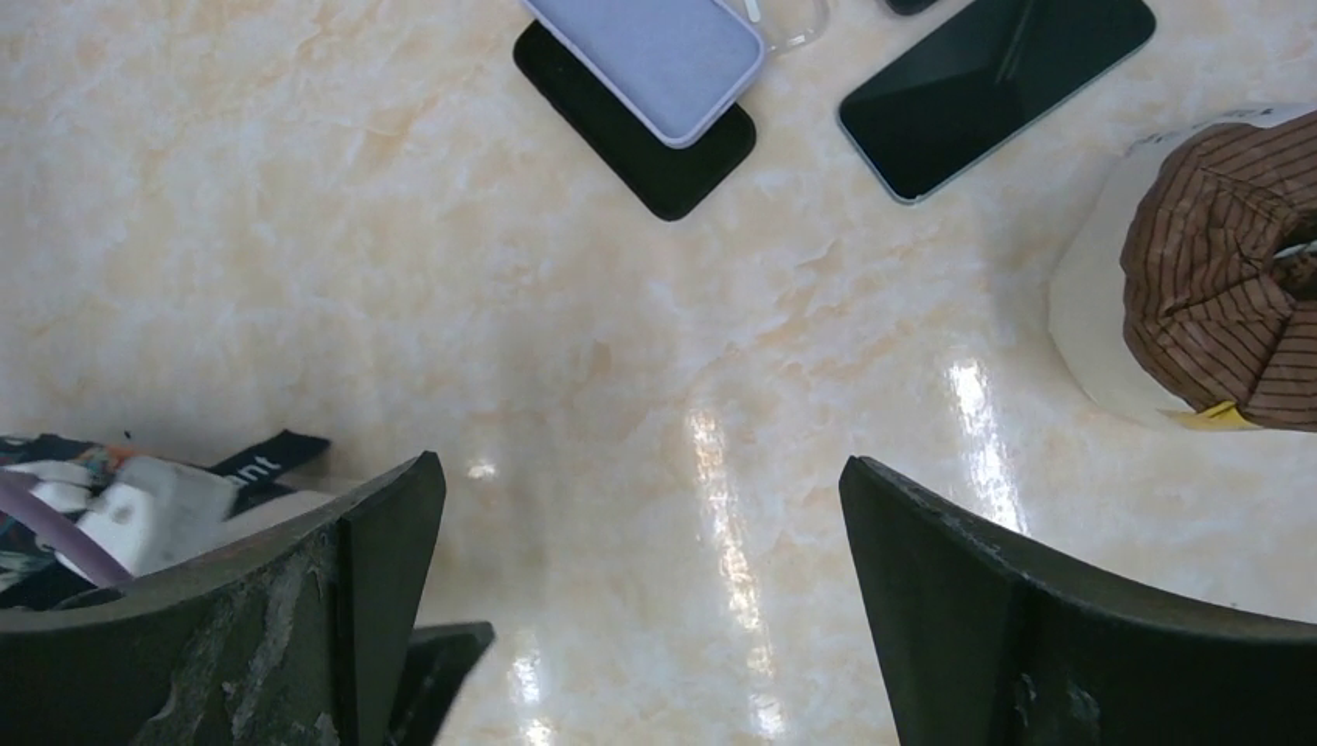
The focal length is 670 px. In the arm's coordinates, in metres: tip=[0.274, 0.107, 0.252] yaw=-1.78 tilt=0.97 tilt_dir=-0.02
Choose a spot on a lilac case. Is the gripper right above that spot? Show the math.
Lilac case: at (670, 50)
Spot straight below the gripper: (756, 446)
Offset right in the picture ≈ -0.044 m
Offset up in the picture ≈ 0.221 m
Picture right, in the arm's axes = (cos(yaw), sin(yaw)) = (cos(-1.78), sin(-1.78)) = (-0.208, -0.978)
Picture up, in the arm's axes = (-sin(yaw), cos(yaw)) = (0.978, -0.208)
Move = offset right * picture right + offset up * picture up = -0.044 * (-0.208, -0.978) + 0.221 * (0.978, -0.208) = (0.225, -0.003) m
Target = tip + move = (0.274, 0.107) + (0.225, -0.003) = (0.499, 0.104) m
Length of the move = sqrt(0.225^2 + (-0.003)^2) = 0.225 m
Lined up (within 0.02 m)? 0.225 >= 0.02, so no
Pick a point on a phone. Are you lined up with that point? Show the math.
Phone: at (1018, 53)
Spot straight below the gripper: (756, 446)
Offset right in the picture ≈ 0.138 m
Offset up in the picture ≈ 0.205 m
Picture right, in the arm's axes = (cos(yaw), sin(yaw)) = (cos(-1.78), sin(-1.78)) = (-0.208, -0.978)
Picture up, in the arm's axes = (-sin(yaw), cos(yaw)) = (0.978, -0.208)
Move = offset right * picture right + offset up * picture up = 0.138 * (-0.208, -0.978) + 0.205 * (0.978, -0.208) = (0.172, -0.178) m
Target = tip + move = (0.274, 0.107) + (0.172, -0.178) = (0.446, -0.071) m
Length of the move = sqrt(0.172^2 + (-0.178)^2) = 0.248 m
Lined up (within 0.02 m)? 0.248 >= 0.02, so no
